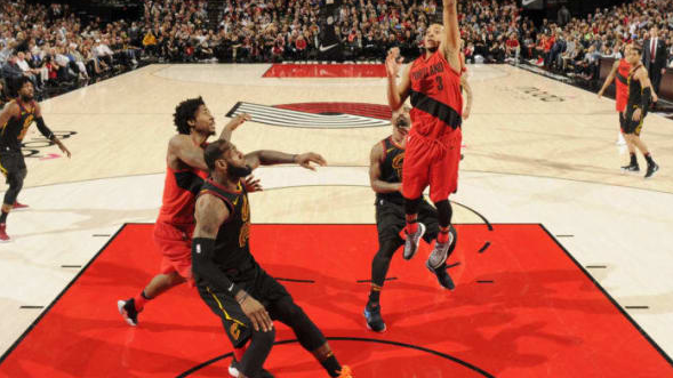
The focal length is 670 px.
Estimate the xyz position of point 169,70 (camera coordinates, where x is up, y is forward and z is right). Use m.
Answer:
(3.93, 22.18, -5.52)

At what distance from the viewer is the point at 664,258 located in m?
6.00

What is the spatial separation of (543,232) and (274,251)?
104 inches

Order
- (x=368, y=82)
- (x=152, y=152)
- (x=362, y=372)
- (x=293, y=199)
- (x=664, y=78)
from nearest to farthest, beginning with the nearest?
(x=362, y=372), (x=293, y=199), (x=152, y=152), (x=664, y=78), (x=368, y=82)

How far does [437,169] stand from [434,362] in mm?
1378

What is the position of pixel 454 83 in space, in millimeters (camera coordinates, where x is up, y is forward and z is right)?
(740, 4749, 828)

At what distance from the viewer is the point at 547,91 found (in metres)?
16.8

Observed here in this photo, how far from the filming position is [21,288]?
532 cm

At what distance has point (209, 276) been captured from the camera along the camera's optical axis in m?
3.32

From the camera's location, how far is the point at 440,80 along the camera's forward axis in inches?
185

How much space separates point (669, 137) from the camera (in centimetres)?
1120

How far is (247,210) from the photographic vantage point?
3.62m

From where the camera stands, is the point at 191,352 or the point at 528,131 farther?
the point at 528,131

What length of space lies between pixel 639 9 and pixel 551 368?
943 inches

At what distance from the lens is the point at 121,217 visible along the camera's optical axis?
7.11 m

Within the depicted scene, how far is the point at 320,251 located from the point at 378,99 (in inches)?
394

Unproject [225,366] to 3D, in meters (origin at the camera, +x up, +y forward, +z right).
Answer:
(-1.08, 4.11, -0.68)

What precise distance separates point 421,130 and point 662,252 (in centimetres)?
284

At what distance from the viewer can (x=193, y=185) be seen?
4239mm

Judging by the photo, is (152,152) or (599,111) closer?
(152,152)

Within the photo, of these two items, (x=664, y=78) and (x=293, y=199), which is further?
(x=664, y=78)

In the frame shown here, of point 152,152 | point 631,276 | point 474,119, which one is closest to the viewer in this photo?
point 631,276

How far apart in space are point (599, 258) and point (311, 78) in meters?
15.0
